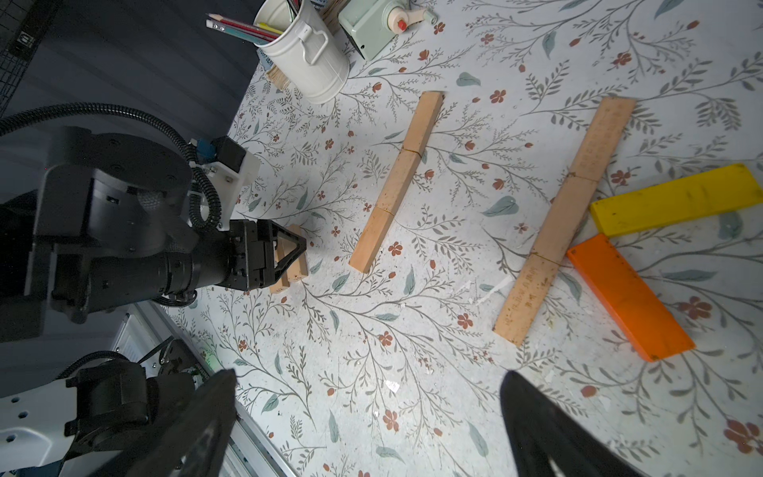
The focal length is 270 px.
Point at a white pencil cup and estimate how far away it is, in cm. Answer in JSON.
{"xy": [306, 53], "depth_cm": 35.3}
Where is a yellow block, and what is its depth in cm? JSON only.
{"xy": [613, 212], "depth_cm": 22.2}
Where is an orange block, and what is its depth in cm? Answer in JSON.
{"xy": [658, 336], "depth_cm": 19.3}
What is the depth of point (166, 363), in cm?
44.9
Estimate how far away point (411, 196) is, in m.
0.33
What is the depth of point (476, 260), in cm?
27.7
